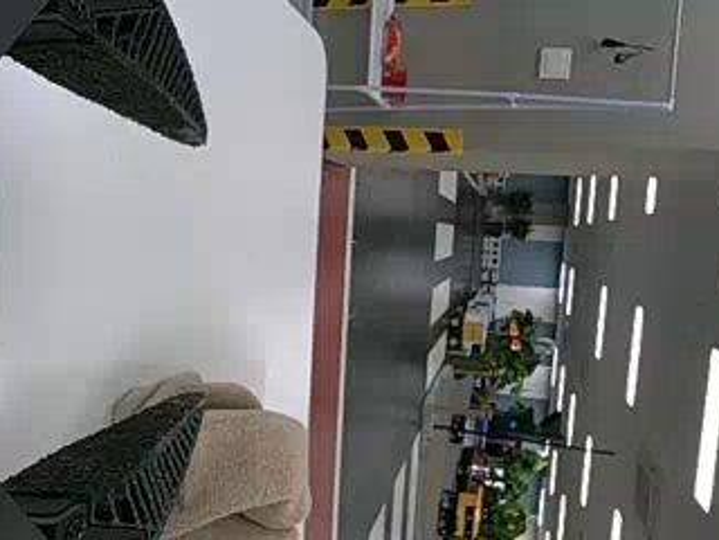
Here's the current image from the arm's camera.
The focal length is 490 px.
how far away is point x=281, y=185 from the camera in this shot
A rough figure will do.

That's 54cm.

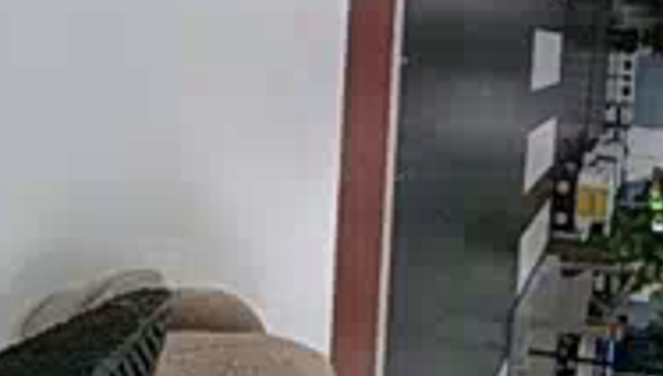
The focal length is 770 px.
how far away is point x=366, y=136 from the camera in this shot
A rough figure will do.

That's 297cm.

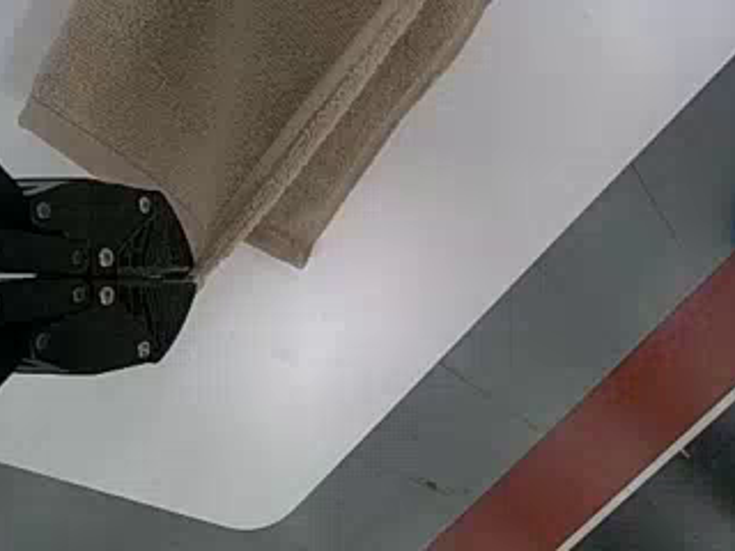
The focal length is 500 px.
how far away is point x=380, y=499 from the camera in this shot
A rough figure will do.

That's 180cm.

